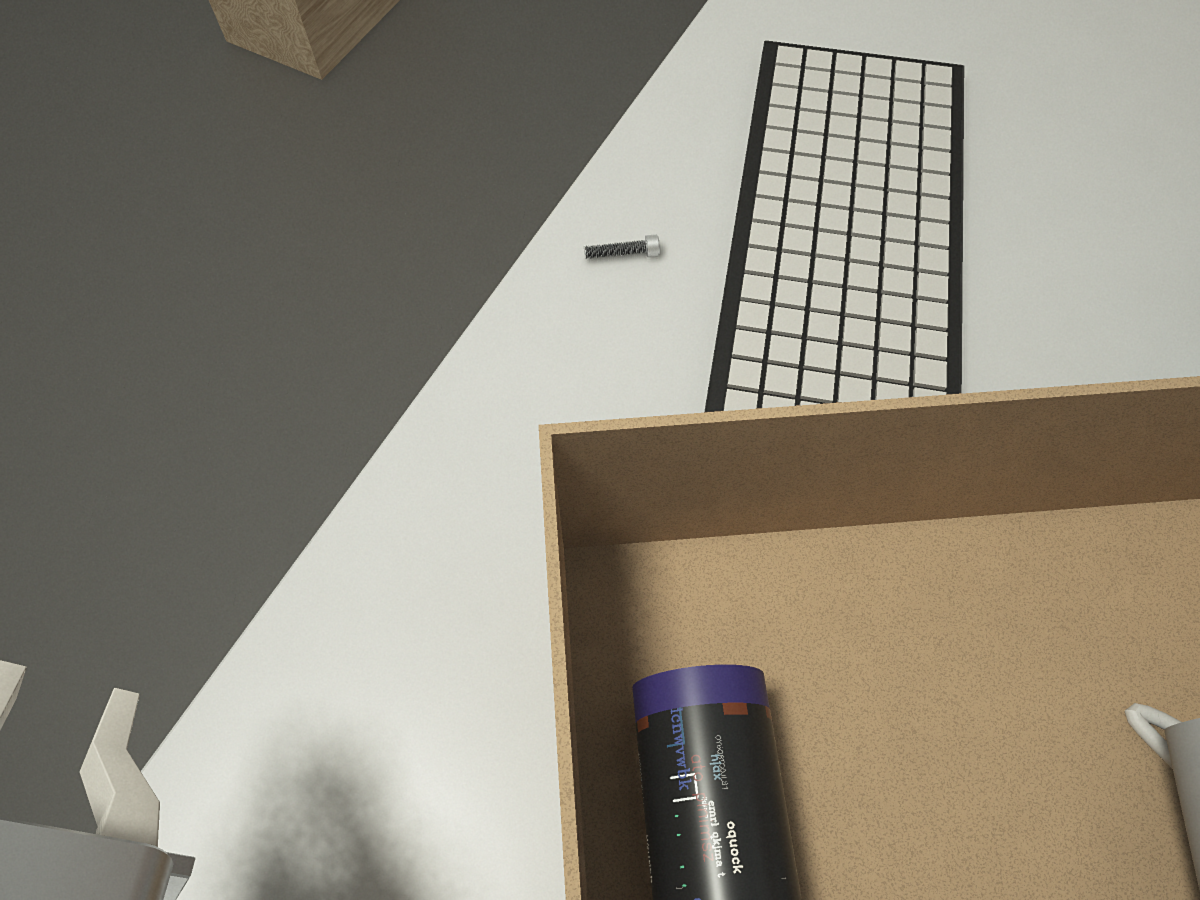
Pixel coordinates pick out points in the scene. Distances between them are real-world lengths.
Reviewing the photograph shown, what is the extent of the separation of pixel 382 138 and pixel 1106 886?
1.623 m

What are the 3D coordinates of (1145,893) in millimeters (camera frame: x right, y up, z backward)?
(223, -182, -366)

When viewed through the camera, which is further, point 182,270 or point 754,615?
point 182,270

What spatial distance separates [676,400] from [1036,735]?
0.231 metres

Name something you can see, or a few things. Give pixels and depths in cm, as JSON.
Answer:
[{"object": "keyboard", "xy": [845, 234], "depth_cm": 51.2}]

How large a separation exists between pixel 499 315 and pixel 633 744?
244 mm

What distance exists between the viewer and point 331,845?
0.379 metres

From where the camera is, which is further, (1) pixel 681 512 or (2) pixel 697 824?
(1) pixel 681 512

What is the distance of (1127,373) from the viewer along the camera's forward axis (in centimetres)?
48.5

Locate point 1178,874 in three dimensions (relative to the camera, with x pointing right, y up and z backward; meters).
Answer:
(0.239, -0.175, -0.369)

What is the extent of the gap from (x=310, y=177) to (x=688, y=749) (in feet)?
4.995

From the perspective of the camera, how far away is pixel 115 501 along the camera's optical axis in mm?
1325

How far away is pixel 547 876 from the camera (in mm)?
373

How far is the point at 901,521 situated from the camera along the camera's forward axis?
44.2 cm

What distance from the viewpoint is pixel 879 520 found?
0.438m

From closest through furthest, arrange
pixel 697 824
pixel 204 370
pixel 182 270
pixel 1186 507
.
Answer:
1. pixel 697 824
2. pixel 1186 507
3. pixel 204 370
4. pixel 182 270

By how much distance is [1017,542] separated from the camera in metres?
0.437

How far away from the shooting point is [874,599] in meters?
0.424
